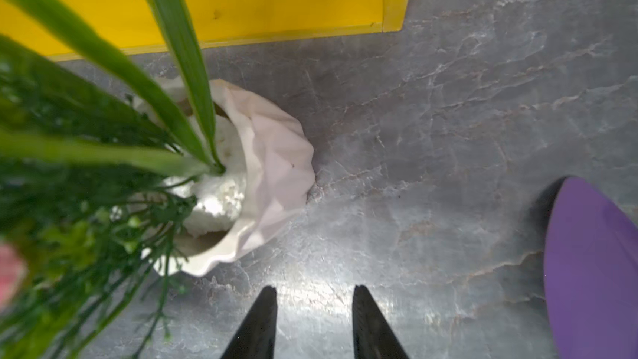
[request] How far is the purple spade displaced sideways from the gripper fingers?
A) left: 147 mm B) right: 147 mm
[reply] B
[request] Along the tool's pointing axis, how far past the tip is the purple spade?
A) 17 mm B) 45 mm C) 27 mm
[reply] C
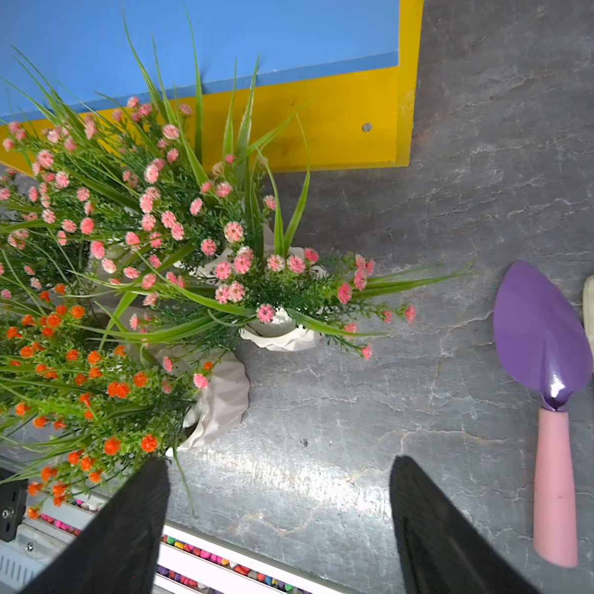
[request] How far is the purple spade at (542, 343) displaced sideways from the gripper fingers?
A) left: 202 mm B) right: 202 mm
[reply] B
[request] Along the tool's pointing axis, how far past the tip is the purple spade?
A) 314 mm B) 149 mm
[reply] B
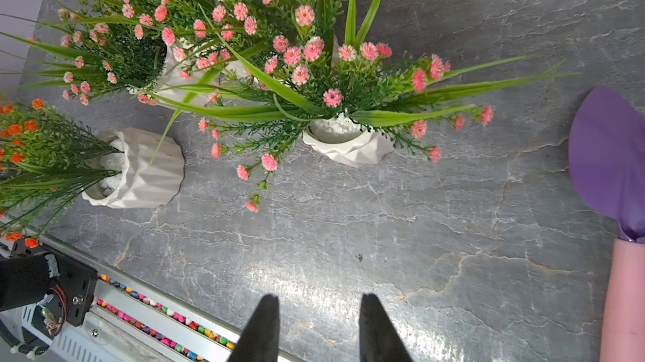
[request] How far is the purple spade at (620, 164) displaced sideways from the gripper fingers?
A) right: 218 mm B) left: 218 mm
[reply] A
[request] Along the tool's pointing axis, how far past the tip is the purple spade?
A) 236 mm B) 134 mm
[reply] B
